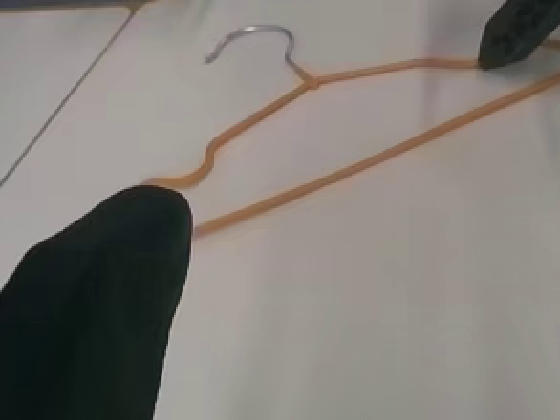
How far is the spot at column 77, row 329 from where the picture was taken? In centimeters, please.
~7.3 cm
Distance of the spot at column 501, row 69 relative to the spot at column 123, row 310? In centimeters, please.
~36.0 cm
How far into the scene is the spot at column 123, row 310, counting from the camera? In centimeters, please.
~8.2 cm
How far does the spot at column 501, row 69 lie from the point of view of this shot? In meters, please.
~0.402 m
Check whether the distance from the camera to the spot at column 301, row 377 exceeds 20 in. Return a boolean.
false
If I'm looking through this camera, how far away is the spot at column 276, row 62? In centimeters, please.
~46.7 cm
